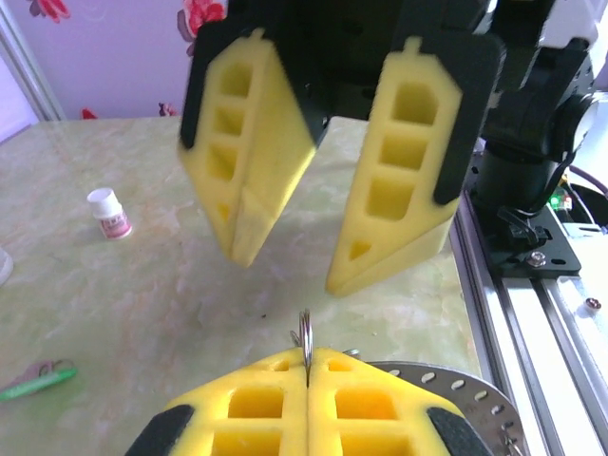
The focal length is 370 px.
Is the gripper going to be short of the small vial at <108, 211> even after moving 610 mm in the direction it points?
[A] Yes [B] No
B

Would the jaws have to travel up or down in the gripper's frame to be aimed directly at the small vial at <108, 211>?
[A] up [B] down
B

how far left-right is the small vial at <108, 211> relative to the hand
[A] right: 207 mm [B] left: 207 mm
B

